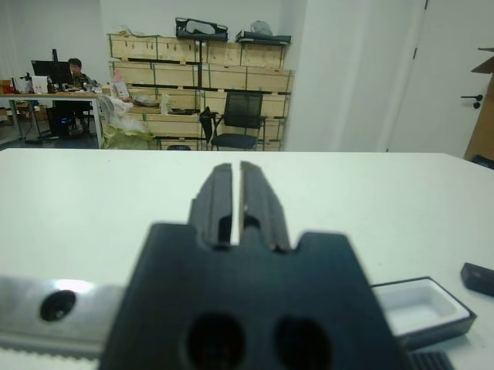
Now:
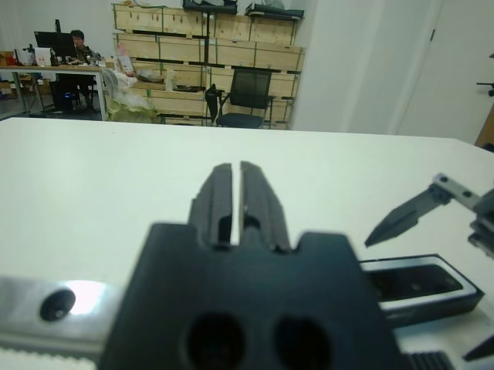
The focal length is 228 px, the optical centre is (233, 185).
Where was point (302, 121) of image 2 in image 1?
[295, 140]
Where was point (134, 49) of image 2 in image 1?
[130, 76]
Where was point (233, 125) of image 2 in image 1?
[228, 145]
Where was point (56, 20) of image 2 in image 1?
[53, 49]
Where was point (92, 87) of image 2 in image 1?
[88, 112]
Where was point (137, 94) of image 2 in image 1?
[133, 118]
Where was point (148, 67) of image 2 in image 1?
[144, 92]
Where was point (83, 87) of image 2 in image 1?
[79, 112]
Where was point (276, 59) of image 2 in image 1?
[267, 82]
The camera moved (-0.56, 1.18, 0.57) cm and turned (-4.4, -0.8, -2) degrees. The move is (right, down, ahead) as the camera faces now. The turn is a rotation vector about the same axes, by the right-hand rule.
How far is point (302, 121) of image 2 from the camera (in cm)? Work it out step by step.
Match in image 1: (295, 140)
Lens distortion: small
With the camera's turn undone = (295, 140) rotated by (4.4, 0.8, 2) degrees = (301, 124)
Parallax in y = 124 - 121 = 3 px, too small to triangulate
Depth ≈ 220.6 cm
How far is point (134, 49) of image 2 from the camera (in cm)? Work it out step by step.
Match in image 1: (130, 76)
Lens distortion: small
With the camera's turn undone = (130, 76) rotated by (4.4, 0.8, 2) degrees = (134, 51)
Parallax in y = 51 - 49 = 2 px, too small to triangulate
Depth ≈ 217.0 cm
